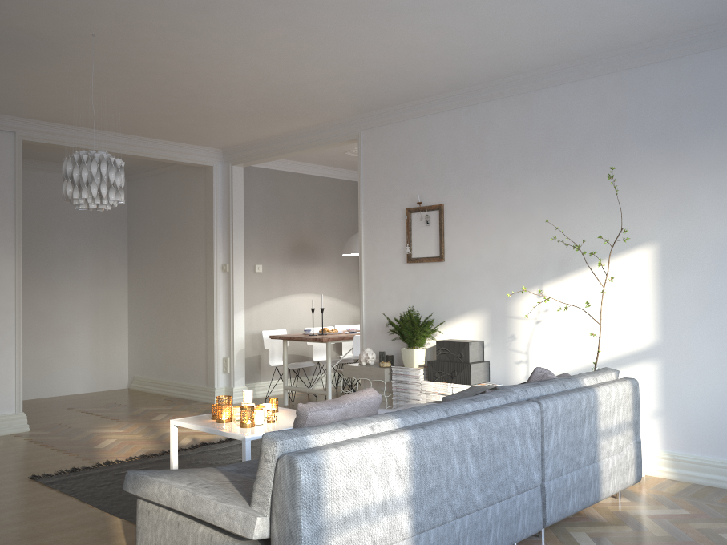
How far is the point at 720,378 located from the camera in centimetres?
427

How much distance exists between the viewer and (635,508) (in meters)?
3.87

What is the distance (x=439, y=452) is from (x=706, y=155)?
281 cm

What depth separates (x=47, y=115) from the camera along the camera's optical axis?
631 cm

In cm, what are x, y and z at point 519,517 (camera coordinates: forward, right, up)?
(314, 69, -109)

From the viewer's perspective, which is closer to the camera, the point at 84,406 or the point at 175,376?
the point at 84,406

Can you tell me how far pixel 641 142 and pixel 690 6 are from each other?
3.09ft

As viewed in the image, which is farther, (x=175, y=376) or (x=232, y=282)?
(x=175, y=376)

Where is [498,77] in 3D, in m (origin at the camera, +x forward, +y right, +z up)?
(5.26, 1.01, 1.45)

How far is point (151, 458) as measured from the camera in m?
5.25

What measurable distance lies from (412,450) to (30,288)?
7.06 metres

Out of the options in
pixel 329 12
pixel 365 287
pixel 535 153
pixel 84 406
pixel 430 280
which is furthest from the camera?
pixel 84 406

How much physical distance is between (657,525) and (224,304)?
5.39m

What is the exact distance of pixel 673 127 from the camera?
449 centimetres

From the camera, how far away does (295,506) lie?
89.1 inches

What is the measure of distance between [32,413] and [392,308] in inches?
158

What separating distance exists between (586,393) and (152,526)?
2168mm

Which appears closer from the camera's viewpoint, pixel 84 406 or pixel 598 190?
pixel 598 190

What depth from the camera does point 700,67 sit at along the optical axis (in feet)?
14.4

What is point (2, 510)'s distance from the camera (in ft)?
13.3

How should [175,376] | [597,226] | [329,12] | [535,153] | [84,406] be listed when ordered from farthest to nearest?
[175,376]
[84,406]
[535,153]
[597,226]
[329,12]

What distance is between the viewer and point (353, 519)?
241 cm

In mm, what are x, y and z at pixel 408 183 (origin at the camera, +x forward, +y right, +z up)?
(6058, 384, 755)
